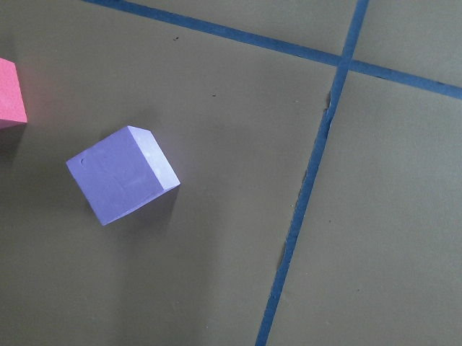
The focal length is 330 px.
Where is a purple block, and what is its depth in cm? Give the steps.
Position in the image: (124, 172)
Opposite edges: (103, 139), (141, 205)
Apparent size = √((141 − 103)² + (205 − 139)²) = 76 px
Real size ≈ 6.1 cm
Distance from the camera = focal length × real size ÷ apparent size = 330 × 6.1 ÷ 76 = 26.5 cm
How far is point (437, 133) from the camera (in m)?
0.306
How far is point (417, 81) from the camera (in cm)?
30.5
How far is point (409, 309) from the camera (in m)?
0.317
